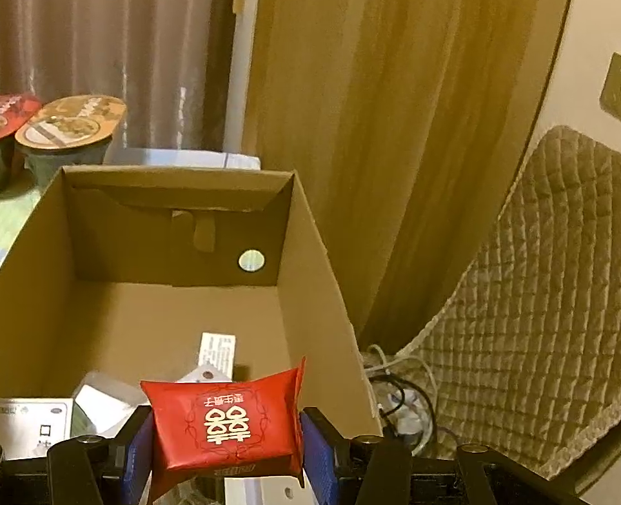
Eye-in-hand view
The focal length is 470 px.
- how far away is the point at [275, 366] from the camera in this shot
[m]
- It's 0.405 m away.
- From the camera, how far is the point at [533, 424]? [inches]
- Its depth is about 22.9 in.
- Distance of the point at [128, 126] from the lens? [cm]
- Close to 152.2 cm.
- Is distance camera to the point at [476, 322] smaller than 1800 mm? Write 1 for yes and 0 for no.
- 1
